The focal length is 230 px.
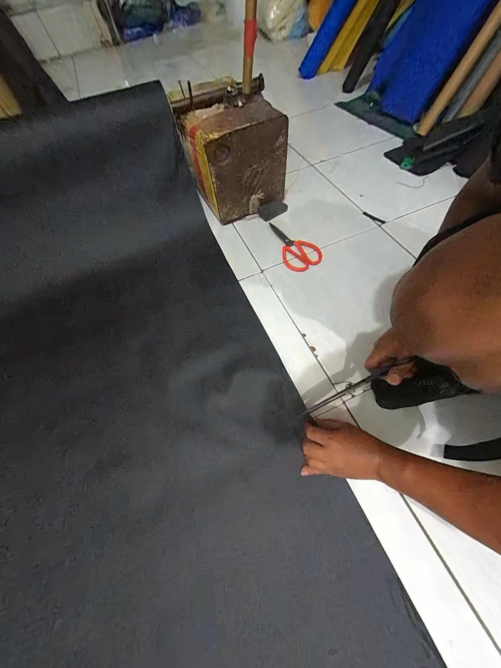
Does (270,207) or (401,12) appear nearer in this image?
(270,207)

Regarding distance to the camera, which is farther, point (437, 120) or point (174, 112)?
point (437, 120)

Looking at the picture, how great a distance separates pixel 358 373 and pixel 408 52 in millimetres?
1283

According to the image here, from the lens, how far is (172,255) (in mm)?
617

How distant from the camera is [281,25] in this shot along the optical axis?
59.96 inches

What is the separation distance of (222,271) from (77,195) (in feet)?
1.807

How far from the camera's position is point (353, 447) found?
348 millimetres

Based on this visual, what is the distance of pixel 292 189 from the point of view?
80.4cm

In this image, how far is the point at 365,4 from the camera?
105.9cm

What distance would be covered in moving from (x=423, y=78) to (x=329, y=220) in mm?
781

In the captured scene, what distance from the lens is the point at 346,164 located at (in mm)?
870

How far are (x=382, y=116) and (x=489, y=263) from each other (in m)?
1.287

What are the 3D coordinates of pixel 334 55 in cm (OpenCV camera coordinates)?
(42.7, -140.5, 115.7)

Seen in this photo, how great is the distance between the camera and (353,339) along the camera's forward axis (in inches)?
21.22

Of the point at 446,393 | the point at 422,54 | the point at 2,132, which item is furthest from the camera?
the point at 422,54

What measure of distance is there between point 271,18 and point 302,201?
1.595m

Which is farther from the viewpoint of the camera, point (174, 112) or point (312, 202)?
point (312, 202)

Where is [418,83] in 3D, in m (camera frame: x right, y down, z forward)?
(0.672, -1.006, 0.919)

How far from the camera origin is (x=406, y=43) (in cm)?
87.9

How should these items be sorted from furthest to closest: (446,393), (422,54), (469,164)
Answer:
(422,54) > (469,164) > (446,393)

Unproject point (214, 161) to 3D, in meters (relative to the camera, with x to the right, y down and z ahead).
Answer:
(-0.095, -0.455, 0.603)

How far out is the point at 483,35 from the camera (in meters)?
0.700

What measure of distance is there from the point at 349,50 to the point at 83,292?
5.745 feet
